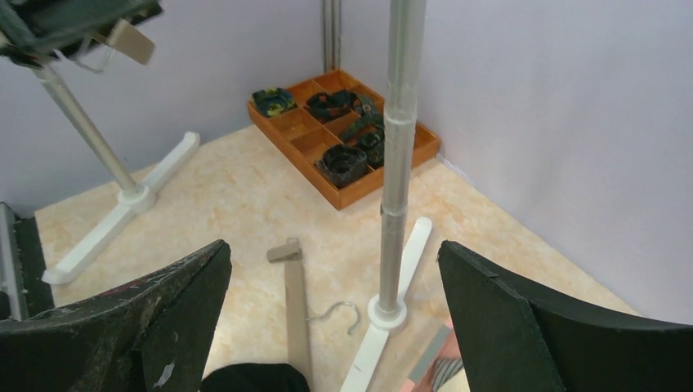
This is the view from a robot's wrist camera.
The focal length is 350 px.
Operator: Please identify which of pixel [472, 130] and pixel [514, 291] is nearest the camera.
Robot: The closer one is pixel [514, 291].
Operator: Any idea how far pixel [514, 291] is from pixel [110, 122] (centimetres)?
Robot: Looks like 77.9 centimeters.
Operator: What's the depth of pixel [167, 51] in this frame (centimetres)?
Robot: That's 65.3 centimeters.
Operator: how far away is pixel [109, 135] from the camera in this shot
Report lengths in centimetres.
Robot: Roughly 68.3 centimeters from the viewpoint.
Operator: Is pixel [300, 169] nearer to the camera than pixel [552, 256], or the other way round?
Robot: That would be pixel [552, 256].
